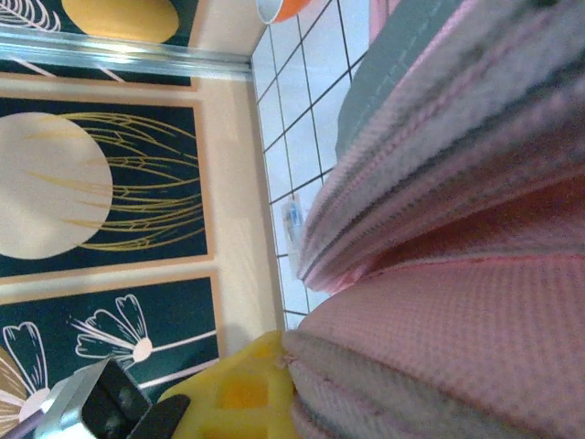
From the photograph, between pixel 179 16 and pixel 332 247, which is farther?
pixel 179 16

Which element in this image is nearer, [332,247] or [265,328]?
[332,247]

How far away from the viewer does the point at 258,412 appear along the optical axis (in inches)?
2.45

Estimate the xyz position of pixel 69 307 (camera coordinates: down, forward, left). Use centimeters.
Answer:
(14.3, 60.6, 37.8)

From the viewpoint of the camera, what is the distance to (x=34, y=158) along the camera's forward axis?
24.35 inches

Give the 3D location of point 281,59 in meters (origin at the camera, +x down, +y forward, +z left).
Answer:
(-0.266, 0.586, 0.017)

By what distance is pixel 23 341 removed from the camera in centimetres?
57.3

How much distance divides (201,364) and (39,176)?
1.445 feet

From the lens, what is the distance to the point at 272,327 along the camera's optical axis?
2.425ft

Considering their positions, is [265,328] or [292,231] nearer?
[292,231]

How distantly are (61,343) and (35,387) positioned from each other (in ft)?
0.23

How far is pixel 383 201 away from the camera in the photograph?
3.20 inches

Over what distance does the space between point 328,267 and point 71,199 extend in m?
0.67

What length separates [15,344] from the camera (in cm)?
56.8

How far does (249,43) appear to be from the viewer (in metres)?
0.72

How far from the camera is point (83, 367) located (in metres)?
0.60

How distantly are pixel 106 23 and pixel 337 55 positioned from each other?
0.45 meters
